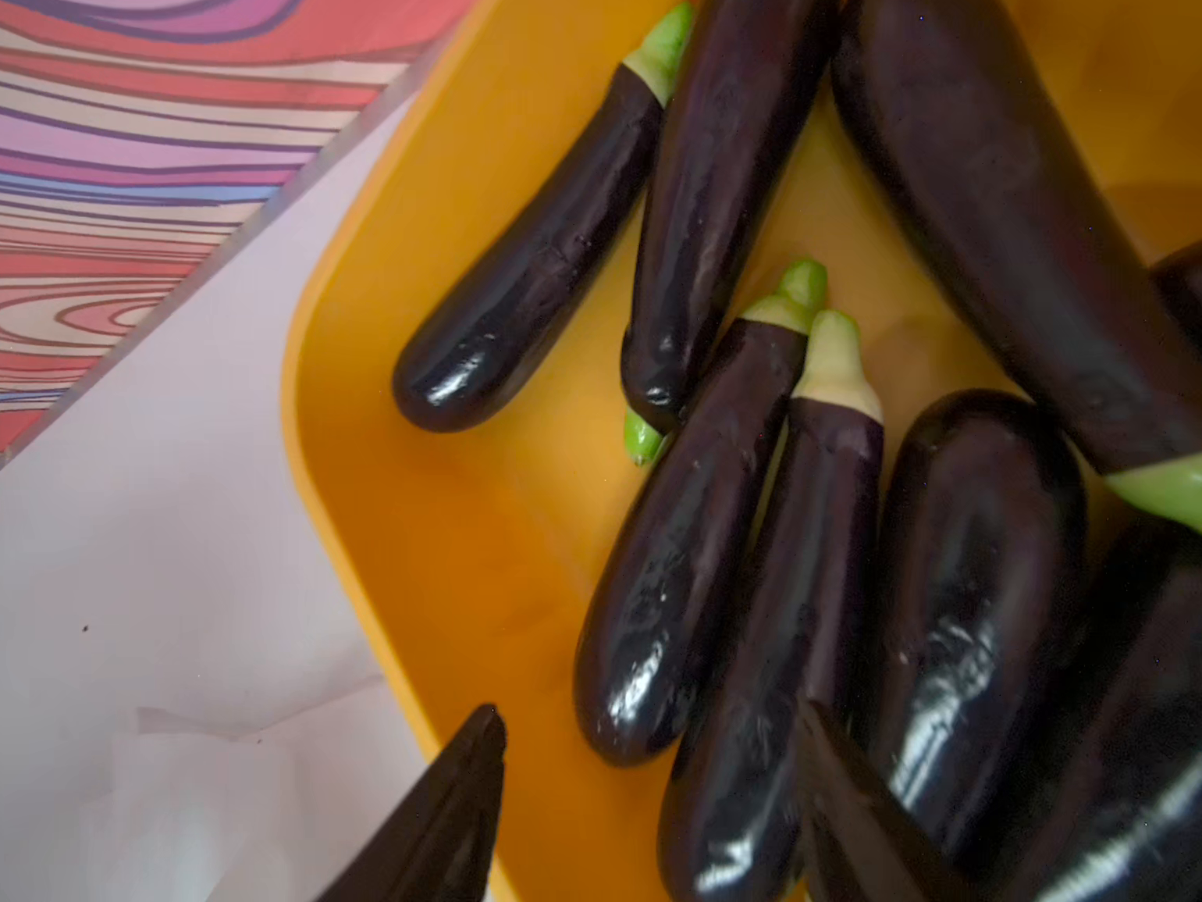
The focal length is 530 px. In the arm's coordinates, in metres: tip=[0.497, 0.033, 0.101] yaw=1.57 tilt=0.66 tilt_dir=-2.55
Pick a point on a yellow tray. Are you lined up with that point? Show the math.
Yellow tray: pixel (351, 371)
Where the gripper would land, going straight down: (732, 646)
Offset right in the picture ≈ -0.134 m
Offset up in the picture ≈ 0.077 m
Picture right, in the arm's axes = (cos(yaw), sin(yaw)) = (cos(1.57), sin(1.57)) = (0.001, 1.000)
Picture up, in the arm's axes = (-sin(yaw), cos(yaw)) = (-1.000, 0.001)
Move = offset right × picture right + offset up × picture up = -0.134 × (0.001, 1.000) + 0.077 × (-1.000, 0.001) = (-0.077, -0.134) m
Target = tip + move = (0.497, 0.033) + (-0.077, -0.134) = (0.420, -0.101) m
Distance to move = √((-0.077)² + (-0.134)²) = 0.155 m
Lined up (within 0.02 m)? 0.155 ≥ 0.02, so no
